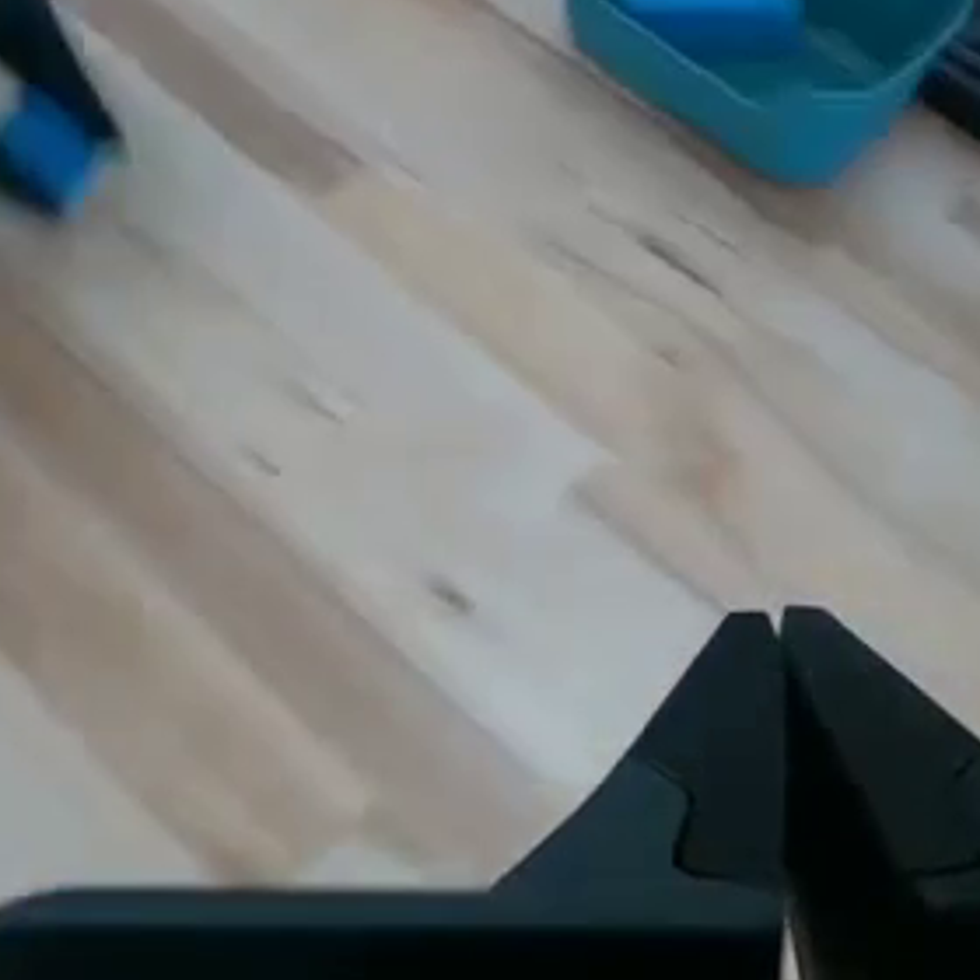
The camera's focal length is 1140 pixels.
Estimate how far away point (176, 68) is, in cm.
43.6
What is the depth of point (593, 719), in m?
0.342
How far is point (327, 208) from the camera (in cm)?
41.6
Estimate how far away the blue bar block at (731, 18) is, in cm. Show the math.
True size ≈ 7.3 cm
Edge pixels: (630, 16), (802, 21)
Size in the image = √((802 - 630)² + (21 - 16)²) = 172 px
Depth = focal length · true size / size in the image = 1140 · 7.3 / 172 = 48.4 cm
